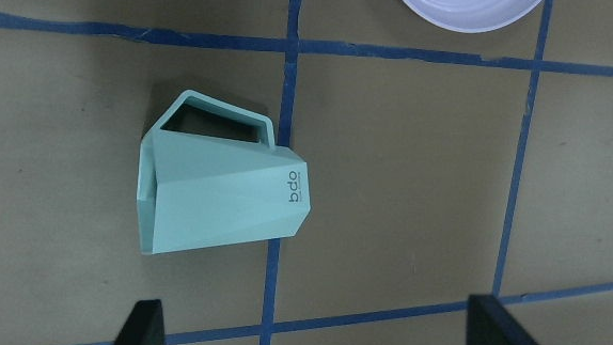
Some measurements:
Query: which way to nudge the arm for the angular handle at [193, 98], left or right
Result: left
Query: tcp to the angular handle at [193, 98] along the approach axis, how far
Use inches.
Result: around 7.5 inches
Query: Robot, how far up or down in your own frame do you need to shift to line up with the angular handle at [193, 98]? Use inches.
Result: up by 2.3 inches
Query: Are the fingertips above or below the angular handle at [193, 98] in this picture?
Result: below
